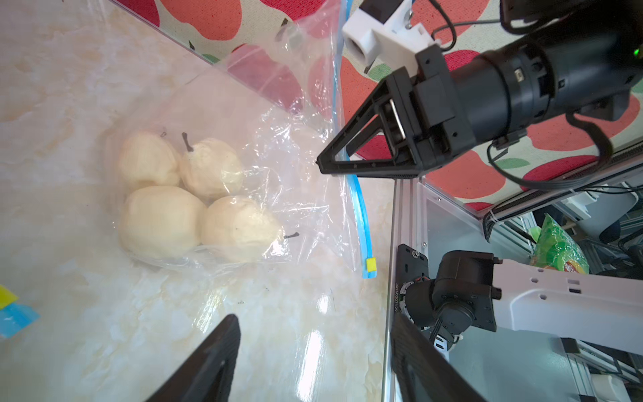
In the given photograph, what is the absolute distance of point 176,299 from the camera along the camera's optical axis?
0.257 m

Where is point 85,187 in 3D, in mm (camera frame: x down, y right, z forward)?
(-10, -273, 263)

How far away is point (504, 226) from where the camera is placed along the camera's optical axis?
0.668 m

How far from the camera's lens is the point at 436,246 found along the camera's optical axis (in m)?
0.492

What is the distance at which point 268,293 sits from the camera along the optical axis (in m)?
0.303

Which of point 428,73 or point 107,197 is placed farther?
point 107,197

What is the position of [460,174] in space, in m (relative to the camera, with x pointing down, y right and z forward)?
(-0.052, 0.351, 0.550)

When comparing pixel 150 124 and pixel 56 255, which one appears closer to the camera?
pixel 56 255

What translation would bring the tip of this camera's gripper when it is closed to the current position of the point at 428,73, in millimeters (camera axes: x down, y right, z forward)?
(-122, 69, 44)

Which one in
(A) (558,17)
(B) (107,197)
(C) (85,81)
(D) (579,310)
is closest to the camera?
(A) (558,17)

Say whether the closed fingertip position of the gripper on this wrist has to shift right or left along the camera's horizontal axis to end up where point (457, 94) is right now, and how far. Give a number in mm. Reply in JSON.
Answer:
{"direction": "right", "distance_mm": 84}

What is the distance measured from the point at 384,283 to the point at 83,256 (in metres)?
0.405

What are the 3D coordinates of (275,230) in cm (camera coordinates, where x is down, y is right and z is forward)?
(3.3, -4.5, 24.0)

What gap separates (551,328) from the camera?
0.241 metres

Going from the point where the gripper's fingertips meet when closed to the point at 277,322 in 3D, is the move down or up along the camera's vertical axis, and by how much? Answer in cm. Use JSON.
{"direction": "down", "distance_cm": 10.3}

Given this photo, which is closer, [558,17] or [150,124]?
[558,17]

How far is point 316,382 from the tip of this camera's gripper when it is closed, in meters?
0.251

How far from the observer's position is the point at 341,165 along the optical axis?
17.8cm

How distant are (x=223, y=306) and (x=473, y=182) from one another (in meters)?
0.598

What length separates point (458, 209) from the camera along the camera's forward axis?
0.596m

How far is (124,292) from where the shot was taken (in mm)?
240

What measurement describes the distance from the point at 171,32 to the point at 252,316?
556mm

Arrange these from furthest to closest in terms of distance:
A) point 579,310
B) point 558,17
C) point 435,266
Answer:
point 435,266
point 579,310
point 558,17

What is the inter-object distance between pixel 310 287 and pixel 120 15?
0.539 meters

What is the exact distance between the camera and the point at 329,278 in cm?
35.1

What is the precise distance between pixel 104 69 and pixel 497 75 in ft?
1.596

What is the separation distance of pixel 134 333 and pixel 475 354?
528mm
